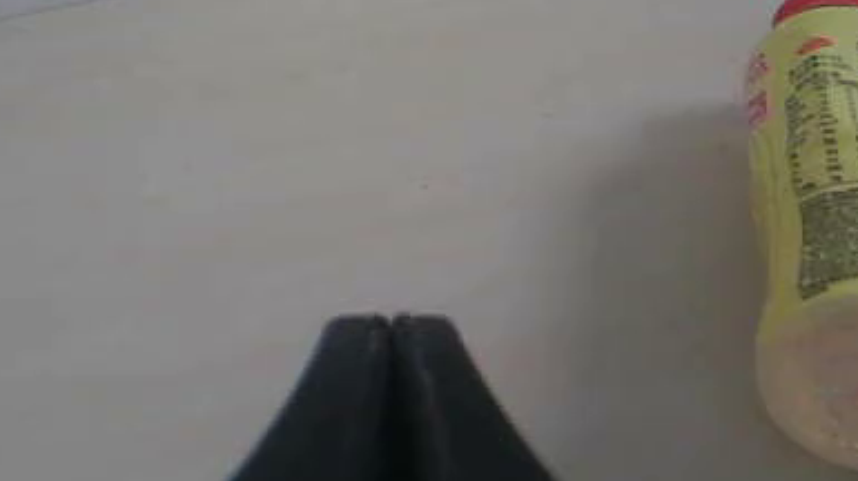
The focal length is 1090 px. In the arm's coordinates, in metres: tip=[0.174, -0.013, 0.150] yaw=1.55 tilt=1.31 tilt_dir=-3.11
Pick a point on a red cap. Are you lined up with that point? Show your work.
Red cap: at (825, 1)
Where the gripper would land if lowered straight down: below the picture
Error right in the picture ≈ 0.138 m
Error up in the picture ≈ 0.288 m
Picture right, in the arm's axes = (cos(yaw), sin(yaw)) = (cos(1.55), sin(1.55)) = (0.021, 1.000)
Picture up, in the arm's axes = (-sin(yaw), cos(yaw)) = (-1.000, 0.021)
Move = error right × picture right + error up × picture up = 0.138 × (0.021, 1.000) + 0.288 × (-1.000, 0.021) = (-0.285, 0.144) m
Goal = tip + move = (0.174, -0.013) + (-0.285, 0.144) = (-0.111, 0.131) m
Length of the move = √((-0.285)² + 0.144²) = 0.319 m
Lined up (within 0.02 m)? 0.319 ≥ 0.02, so no
